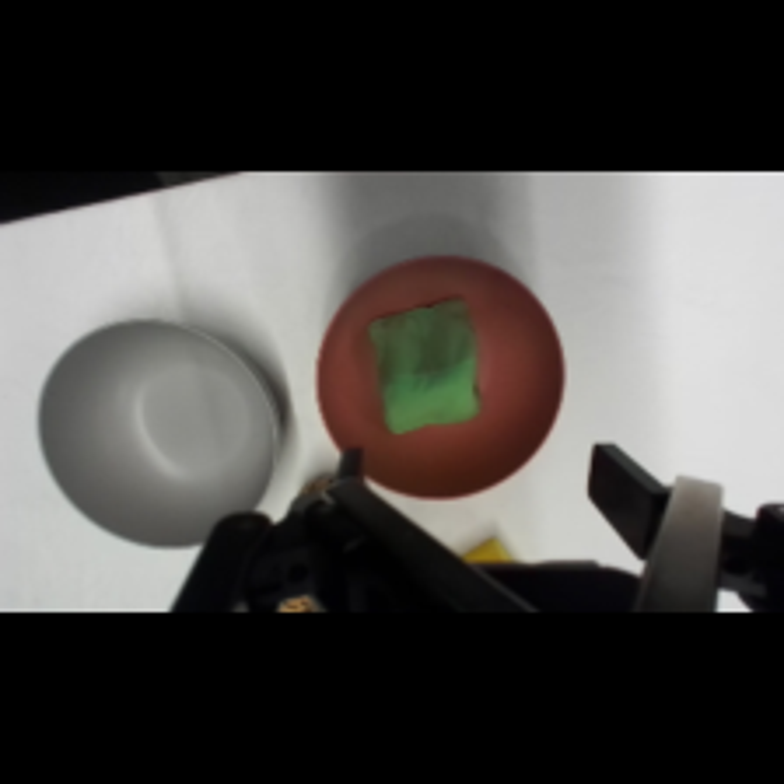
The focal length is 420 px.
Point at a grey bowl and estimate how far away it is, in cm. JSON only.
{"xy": [159, 435], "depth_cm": 36.1}
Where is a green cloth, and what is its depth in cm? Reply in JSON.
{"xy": [428, 358], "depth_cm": 31.9}
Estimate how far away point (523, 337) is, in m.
0.318
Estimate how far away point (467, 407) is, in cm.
33.3
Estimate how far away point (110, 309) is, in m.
0.343
